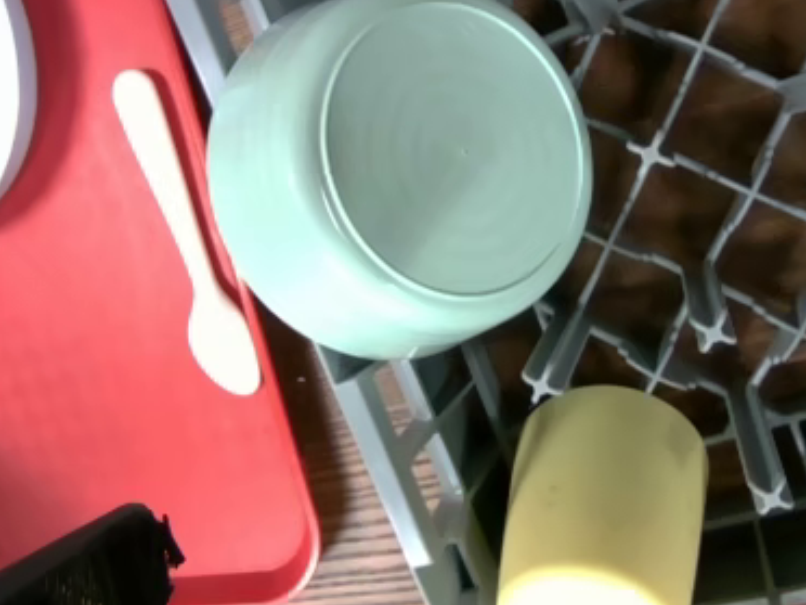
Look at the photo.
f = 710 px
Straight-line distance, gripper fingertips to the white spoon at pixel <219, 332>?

About 27 cm.

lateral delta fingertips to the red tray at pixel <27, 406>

26 cm to the left.

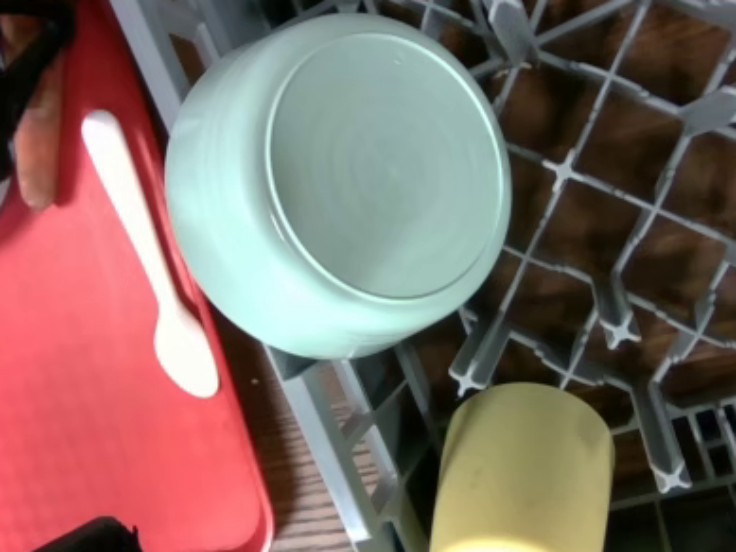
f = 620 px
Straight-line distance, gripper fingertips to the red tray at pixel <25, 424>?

About 38 cm.

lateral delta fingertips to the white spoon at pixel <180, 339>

13 cm to the left.

